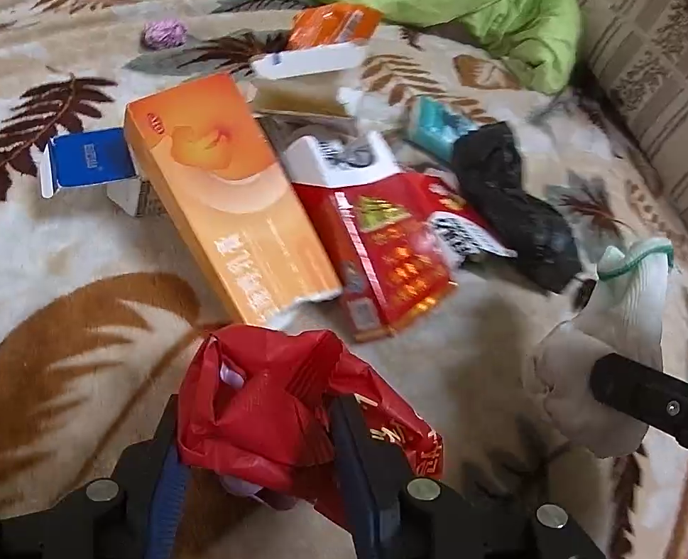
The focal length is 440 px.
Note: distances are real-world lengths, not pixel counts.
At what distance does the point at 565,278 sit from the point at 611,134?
0.536 metres

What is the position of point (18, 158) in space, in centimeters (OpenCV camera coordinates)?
(-16.5, -6.6, 17.5)

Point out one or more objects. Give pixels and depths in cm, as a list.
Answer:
- blue-and-white box (84, 162): 15.2 cm
- crumpled red plastic bag (265, 425): 9.3 cm
- small purple ball (164, 34): 27.8 cm
- black bag (514, 204): 23.0 cm
- orange wrapper (333, 23): 32.5 cm
- long orange box (230, 197): 15.4 cm

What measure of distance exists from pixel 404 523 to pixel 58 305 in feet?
0.474

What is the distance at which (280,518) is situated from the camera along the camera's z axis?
12.7cm

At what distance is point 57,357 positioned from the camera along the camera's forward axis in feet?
0.423

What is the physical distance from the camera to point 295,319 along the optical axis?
7.15 inches

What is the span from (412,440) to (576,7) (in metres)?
0.750

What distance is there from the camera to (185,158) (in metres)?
0.147

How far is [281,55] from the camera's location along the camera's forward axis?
16.1cm

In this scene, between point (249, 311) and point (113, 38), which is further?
point (113, 38)

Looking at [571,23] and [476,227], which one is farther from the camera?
[571,23]

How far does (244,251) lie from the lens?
0.153m

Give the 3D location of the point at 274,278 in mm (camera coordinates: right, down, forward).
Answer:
(-25, 0, 157)

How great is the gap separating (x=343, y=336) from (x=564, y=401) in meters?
0.099

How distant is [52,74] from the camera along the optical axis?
8.74 inches

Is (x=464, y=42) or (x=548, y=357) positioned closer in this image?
(x=548, y=357)

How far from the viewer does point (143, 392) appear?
0.445 ft
